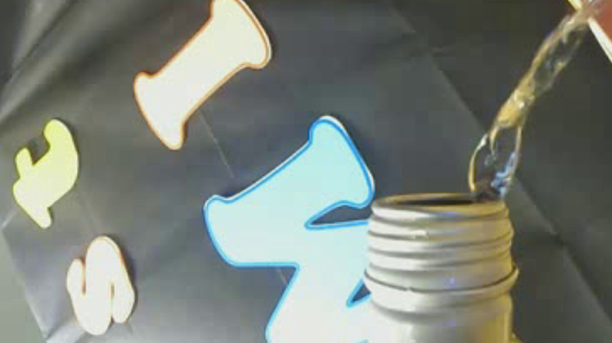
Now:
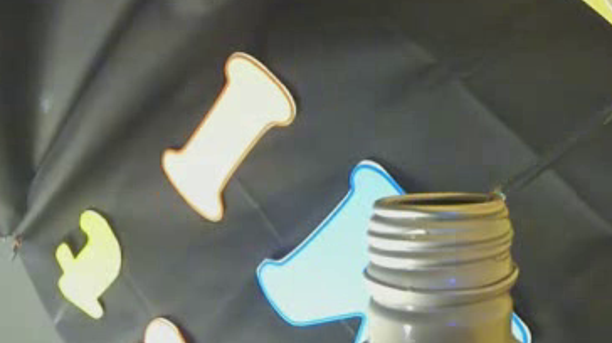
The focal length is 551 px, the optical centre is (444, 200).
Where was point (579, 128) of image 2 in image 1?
[537, 123]
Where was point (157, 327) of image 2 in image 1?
[100, 244]
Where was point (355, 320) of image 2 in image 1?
[289, 270]
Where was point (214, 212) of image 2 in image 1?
[174, 141]
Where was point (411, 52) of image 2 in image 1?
[392, 20]
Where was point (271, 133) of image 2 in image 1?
[243, 73]
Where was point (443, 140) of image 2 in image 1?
[406, 110]
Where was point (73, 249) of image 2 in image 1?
[33, 156]
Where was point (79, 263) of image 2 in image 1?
[37, 170]
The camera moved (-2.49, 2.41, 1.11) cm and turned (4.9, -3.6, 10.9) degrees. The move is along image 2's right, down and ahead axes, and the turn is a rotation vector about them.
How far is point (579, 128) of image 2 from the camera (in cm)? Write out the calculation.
In image 1: (537, 123)
Lens distortion: too large to triangulate
Depth by eye ~ 62.7 cm
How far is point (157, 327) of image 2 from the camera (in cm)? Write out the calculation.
In image 1: (100, 244)
Lens distortion: too large to triangulate
Depth by eye ~ 90.7 cm
